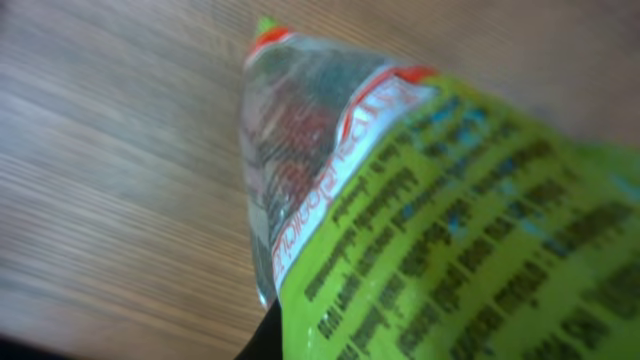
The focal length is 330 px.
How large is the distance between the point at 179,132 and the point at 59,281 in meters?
0.195

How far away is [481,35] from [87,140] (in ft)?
0.845

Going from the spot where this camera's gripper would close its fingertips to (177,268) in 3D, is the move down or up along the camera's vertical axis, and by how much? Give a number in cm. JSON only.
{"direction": "down", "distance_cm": 4.0}

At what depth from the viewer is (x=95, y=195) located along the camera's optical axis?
9.43 inches

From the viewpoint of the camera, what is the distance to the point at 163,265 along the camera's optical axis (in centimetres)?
26.8

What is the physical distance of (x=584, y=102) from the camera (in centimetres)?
19.4

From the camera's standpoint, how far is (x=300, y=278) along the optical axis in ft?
0.211

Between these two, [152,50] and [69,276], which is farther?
[69,276]

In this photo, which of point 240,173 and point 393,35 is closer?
point 393,35

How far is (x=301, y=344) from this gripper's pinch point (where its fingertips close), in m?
0.037

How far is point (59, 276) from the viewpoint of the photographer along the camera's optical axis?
0.917 feet

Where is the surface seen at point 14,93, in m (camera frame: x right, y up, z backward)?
(-0.194, 0.055, -0.206)

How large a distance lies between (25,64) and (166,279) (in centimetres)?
18.2

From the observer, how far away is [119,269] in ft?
0.894

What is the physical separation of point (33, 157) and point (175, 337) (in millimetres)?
198

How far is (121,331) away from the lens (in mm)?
310

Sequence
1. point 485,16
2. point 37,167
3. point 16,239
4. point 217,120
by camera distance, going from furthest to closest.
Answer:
1. point 16,239
2. point 37,167
3. point 217,120
4. point 485,16

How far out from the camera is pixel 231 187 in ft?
0.759

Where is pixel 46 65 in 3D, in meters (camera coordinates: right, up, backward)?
(-0.166, 0.070, -0.197)

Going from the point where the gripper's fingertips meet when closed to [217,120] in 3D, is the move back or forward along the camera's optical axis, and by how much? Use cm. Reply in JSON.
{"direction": "forward", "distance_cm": 11.4}

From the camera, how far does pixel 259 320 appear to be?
11.57 inches

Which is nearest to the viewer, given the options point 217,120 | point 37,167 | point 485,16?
point 485,16

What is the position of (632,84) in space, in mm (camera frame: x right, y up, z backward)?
(185, 55, -188)

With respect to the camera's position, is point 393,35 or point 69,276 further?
point 69,276

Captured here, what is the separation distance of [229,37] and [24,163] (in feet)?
0.587

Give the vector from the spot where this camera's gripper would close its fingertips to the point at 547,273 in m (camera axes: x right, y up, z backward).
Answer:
(0.030, 0.023, 0.053)

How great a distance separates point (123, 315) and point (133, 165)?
16.3cm
